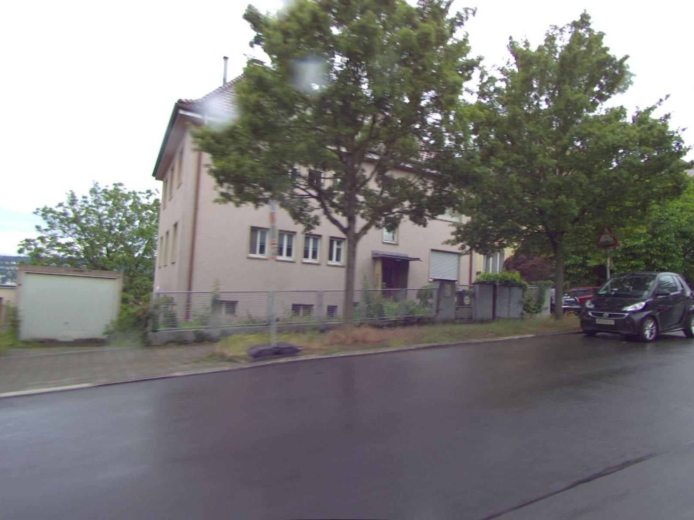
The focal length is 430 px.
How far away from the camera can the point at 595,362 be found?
1009cm

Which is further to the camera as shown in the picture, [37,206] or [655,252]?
[37,206]

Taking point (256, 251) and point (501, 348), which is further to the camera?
point (256, 251)

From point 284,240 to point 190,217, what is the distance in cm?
379

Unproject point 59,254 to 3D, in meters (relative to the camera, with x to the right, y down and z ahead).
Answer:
(-22.35, -0.45, 32.83)

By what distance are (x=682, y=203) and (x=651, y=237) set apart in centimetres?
227

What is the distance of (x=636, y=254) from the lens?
773 inches

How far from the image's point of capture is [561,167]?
12852mm

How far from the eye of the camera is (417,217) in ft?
39.5

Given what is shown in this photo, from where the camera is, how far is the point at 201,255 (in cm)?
1576

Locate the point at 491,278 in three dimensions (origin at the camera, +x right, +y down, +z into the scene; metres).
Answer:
(5.36, 0.65, 15.93)

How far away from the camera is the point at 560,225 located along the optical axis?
449 inches

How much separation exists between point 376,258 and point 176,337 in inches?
413

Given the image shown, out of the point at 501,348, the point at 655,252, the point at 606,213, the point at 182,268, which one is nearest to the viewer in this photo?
the point at 501,348

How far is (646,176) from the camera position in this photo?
11125 millimetres

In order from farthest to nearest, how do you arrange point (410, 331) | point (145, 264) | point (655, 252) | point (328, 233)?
1. point (145, 264)
2. point (655, 252)
3. point (328, 233)
4. point (410, 331)

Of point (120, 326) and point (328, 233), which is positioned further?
point (328, 233)

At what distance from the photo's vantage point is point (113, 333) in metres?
13.6

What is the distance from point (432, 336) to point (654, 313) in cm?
536

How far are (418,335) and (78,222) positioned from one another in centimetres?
3095

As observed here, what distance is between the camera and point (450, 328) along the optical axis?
32.7 feet

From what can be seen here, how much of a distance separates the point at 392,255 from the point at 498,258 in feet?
36.9

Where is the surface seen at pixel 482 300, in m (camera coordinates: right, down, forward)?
(4.95, 1.44, 15.73)
